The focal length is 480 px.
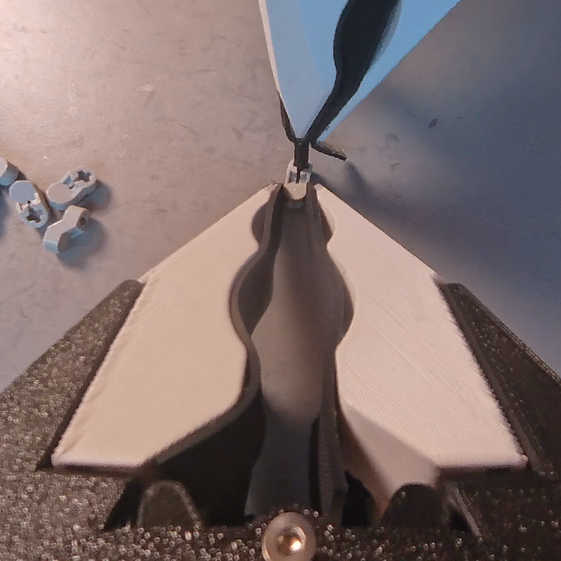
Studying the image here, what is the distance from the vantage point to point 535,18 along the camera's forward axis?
0.531 feet

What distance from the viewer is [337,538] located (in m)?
0.055

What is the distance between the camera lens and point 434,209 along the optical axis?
0.502ft

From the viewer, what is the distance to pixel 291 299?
5.88 inches

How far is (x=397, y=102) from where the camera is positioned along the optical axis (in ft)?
0.518

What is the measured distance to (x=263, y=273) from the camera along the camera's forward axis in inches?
4.19

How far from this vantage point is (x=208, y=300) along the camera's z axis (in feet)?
0.305
